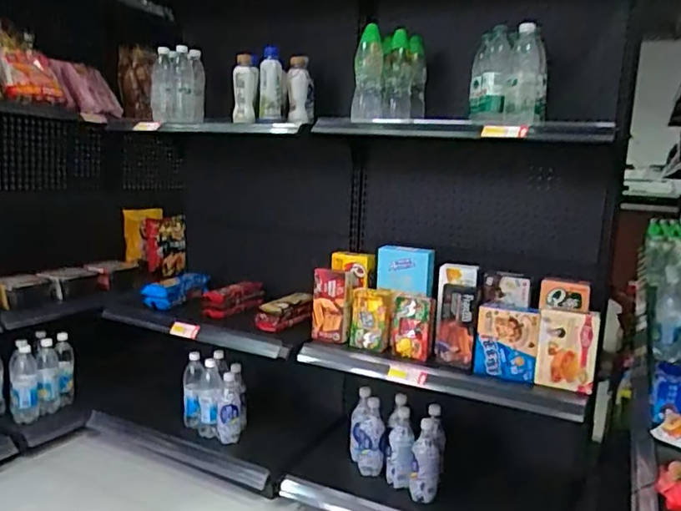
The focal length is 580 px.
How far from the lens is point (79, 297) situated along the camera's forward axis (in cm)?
174.3

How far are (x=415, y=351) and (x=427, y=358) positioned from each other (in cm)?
4.0

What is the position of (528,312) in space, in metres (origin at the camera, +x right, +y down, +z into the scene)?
(0.416, 0.126, 1.273)

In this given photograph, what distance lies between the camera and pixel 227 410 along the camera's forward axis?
60.41 inches

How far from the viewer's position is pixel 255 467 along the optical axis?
1478 millimetres

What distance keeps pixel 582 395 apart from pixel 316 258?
0.864m

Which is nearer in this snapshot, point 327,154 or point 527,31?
point 527,31

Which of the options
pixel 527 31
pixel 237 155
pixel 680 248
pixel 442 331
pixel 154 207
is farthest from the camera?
pixel 680 248

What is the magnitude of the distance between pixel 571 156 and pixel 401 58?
48.1cm

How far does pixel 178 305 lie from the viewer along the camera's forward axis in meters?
1.673

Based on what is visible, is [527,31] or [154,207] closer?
[527,31]

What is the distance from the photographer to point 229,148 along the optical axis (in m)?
1.514

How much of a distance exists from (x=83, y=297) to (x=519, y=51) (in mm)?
1390

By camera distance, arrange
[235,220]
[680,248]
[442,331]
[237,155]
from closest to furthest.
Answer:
[442,331] < [237,155] < [235,220] < [680,248]

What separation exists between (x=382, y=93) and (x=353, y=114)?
0.282 feet

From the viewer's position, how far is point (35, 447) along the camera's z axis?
61.94 inches

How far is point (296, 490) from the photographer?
1.435 meters

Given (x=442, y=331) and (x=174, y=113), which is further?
(x=174, y=113)

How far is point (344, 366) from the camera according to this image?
1404 mm

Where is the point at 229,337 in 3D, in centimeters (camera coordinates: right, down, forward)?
(-28.8, 21.4, 149.9)

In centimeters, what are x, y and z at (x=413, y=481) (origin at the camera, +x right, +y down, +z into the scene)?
(16.9, 52.2, 133.2)

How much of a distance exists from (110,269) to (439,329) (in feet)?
3.640

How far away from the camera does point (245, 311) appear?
1676mm
